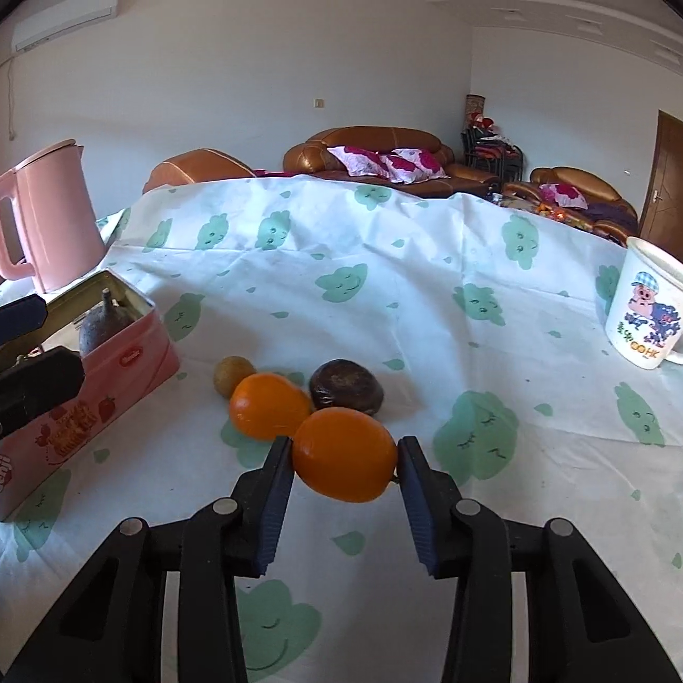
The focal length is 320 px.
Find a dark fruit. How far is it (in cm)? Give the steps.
Pixel: (340, 382)
Endpoints: (309, 382), (382, 389)
Size in the image = √((382 - 309)² + (389 - 382)²) = 73 px
Real size ≈ 3.8 cm
Distance = focal length × real size / size in the image = 320 × 3.8 / 73 = 16.7 cm
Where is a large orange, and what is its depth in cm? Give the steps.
Pixel: (343, 451)
Endpoints: (293, 437), (393, 470)
Size in the image = √((393 - 293)² + (470 - 437)²) = 105 px
Real size ≈ 3.8 cm
Distance = focal length × real size / size in the image = 320 × 3.8 / 105 = 11.6 cm
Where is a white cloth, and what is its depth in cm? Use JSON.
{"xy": [556, 342], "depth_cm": 22.5}
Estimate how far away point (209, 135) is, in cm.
184.8
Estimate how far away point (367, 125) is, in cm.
258.4
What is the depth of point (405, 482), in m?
0.10
